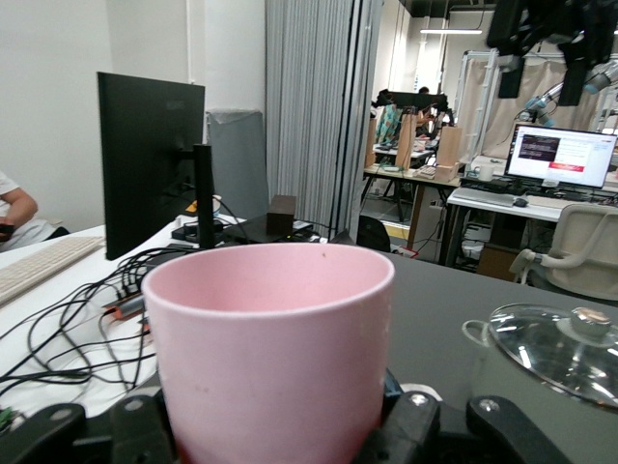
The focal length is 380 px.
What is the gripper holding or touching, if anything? The gripper appears to be holding a pink cup between its black fingers.
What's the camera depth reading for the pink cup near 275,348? approximately 8.2cm
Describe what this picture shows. A gripper's camera looks over a pink cup on a cluttered office or lab desk, with a lidded pot, cables, monitors and other workstations around it.
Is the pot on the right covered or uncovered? It is covered with a clear lid.
